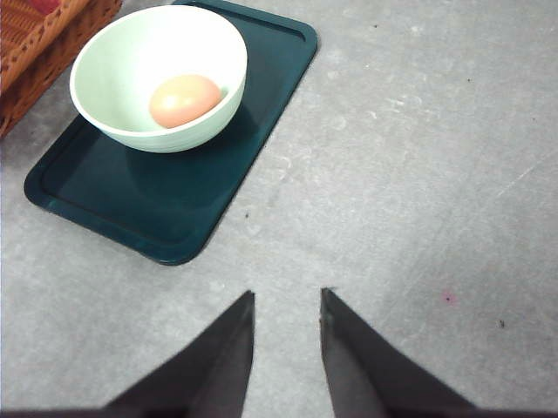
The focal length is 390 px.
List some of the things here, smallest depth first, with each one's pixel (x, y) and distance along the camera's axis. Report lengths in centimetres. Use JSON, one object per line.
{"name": "dark green tray", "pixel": [164, 207], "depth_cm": 31.2}
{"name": "egg", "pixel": [180, 100], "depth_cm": 31.7}
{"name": "brown wicker basket", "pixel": [37, 48], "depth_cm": 31.8}
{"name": "light green bowl", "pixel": [114, 77], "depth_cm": 33.2}

